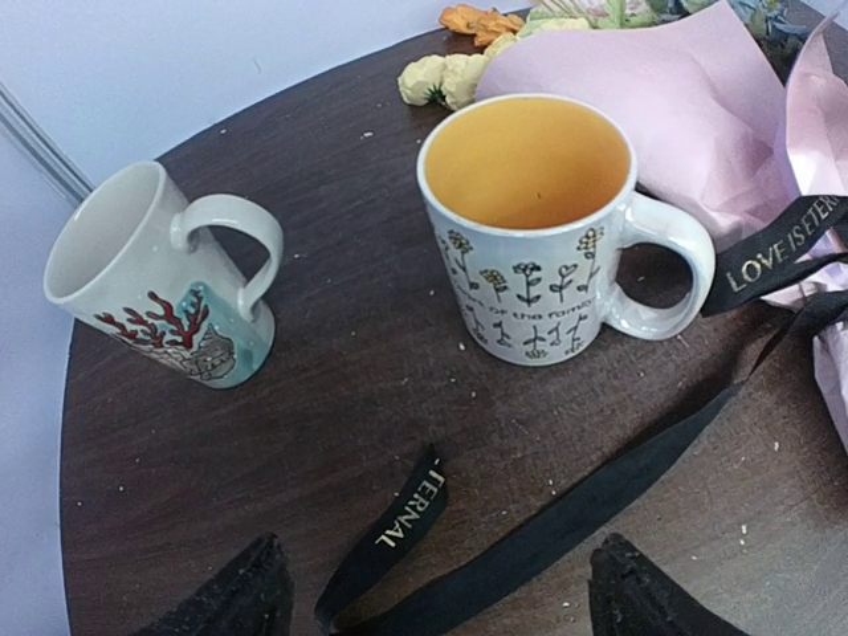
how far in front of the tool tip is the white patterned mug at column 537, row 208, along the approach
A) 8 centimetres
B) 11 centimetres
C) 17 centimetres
C
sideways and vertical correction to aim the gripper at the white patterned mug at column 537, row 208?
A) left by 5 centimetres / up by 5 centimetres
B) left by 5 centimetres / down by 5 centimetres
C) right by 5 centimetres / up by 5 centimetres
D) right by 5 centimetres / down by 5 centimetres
C
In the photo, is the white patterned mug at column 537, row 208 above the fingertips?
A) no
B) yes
B
